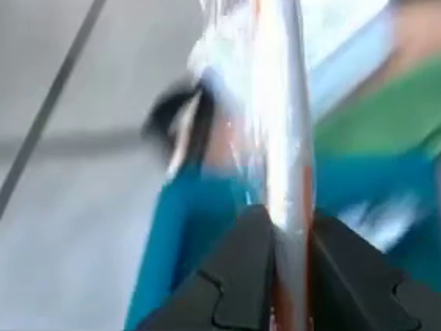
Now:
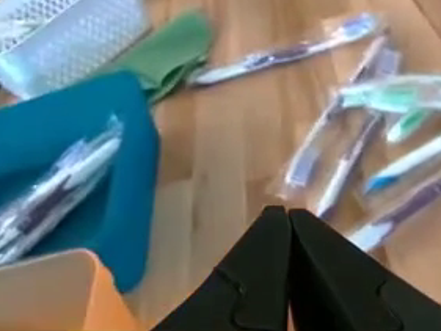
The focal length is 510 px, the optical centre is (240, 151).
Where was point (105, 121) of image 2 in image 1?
[389, 192]
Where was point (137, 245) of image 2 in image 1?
out of view
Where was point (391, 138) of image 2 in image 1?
out of view
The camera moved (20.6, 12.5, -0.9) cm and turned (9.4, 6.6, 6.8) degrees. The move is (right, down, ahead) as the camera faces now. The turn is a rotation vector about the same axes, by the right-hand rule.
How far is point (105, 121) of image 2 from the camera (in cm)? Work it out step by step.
Match in image 1: (389, 192)
Lens distortion: small
Corrected for the turn = (389, 192) rotated by (-9.4, -6.6, -6.8) degrees = (339, 261)
Disparity in x = 339 - 105 = 234 px
Pixels from centre = 339 - 240 = 99 px
Depth = (focal length × move right - pixels from centre × move ahead) / disparity = (510 × 20.6 - 99 × (-0.9)) / 234 = (10506 - (-89.1)) / 234 = 10595.1 / 234 = 45.3 cm
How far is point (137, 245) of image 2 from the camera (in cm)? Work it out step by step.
Match in image 1: out of view, so can't triangulate
Depth ≈ 35.4 cm
